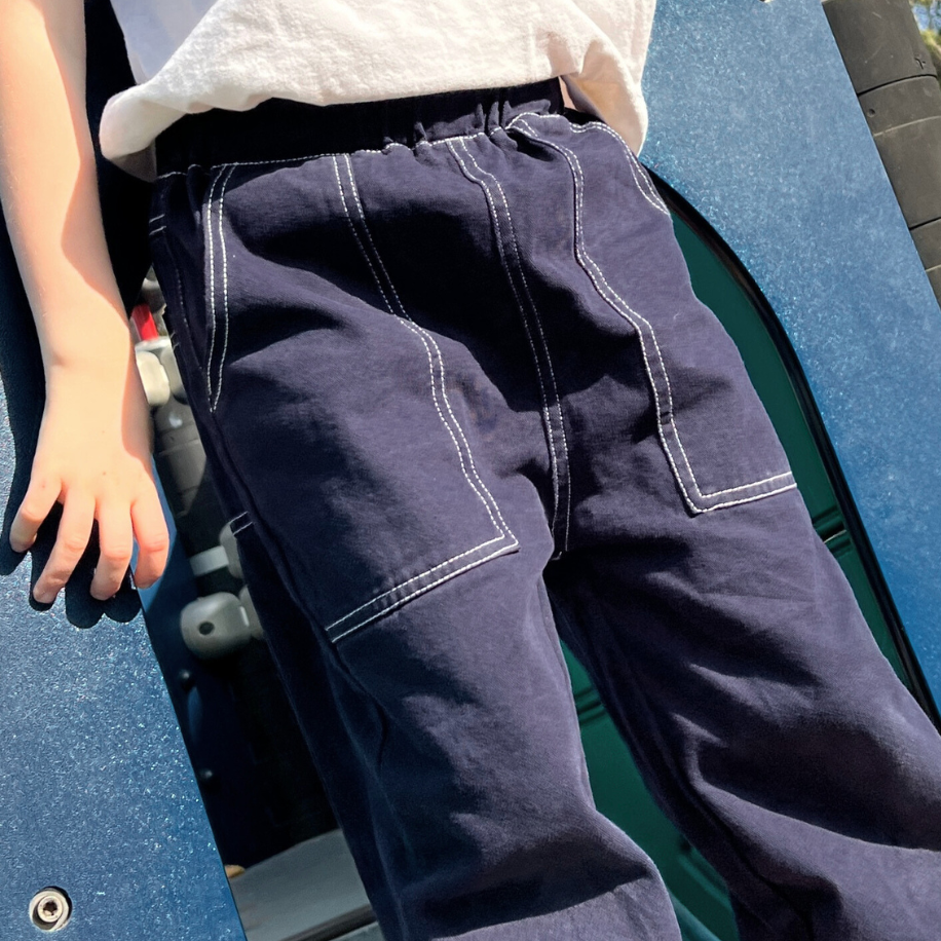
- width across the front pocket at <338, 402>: 0.133 m
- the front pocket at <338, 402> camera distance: 0.978 m
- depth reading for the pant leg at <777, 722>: 1.044 m
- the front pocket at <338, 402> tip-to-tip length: 0.227 m
